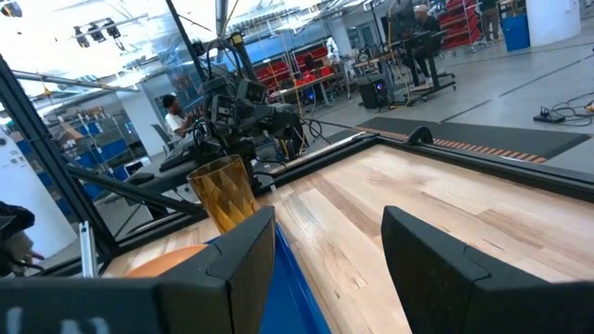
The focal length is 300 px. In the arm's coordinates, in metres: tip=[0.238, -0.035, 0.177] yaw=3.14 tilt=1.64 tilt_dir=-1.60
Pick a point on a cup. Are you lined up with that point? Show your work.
Cup: pixel (223, 193)
Going straight down, the gripper lands: below the image
Offset right in the image ≈ -0.154 m
Offset up in the image ≈ 0.321 m
Image right, in the arm's axes = (cos(yaw), sin(yaw)) = (cos(3.14), sin(3.14)) = (-1.000, 0.002)
Image up, in the arm's axes = (-sin(yaw), cos(yaw)) = (-0.002, -1.000)
Move = offset right * image right + offset up * image up = -0.154 * (-1.000, 0.002) + 0.321 * (-0.002, -1.000) = (0.153, -0.321) m
New position = tip + move = (0.238, -0.035) + (0.153, -0.321) = (0.391, -0.356) m
Length of the move = sqrt(0.153^2 + (-0.321)^2) = 0.356 m
Lined up (within 0.02 m)? 0.356 >= 0.02, so no
